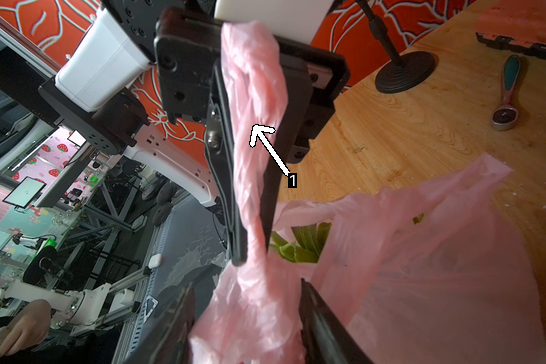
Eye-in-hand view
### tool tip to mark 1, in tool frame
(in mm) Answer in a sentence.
Along the gripper's own axes, mark 1 is offset from the fingertips by 2 mm to the right, 71 mm up and 9 mm forward.

